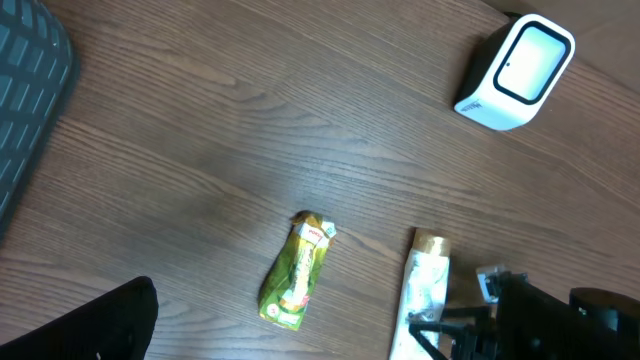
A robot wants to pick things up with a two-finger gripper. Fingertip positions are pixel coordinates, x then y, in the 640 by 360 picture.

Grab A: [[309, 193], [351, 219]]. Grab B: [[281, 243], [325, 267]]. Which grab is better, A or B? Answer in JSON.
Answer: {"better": "B", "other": "misses"}

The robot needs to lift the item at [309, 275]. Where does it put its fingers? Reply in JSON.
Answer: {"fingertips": [[272, 255], [323, 277]]}

